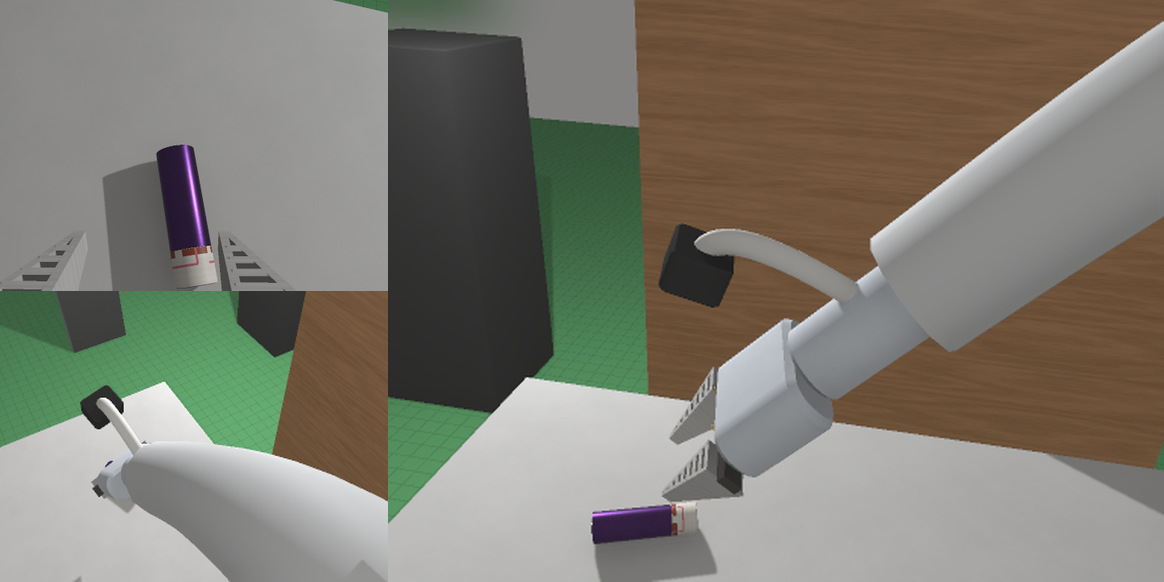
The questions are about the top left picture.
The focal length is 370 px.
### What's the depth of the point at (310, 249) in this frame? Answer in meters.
The point at (310, 249) sits about 0.204 meters away.

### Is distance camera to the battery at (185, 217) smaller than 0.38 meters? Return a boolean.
true

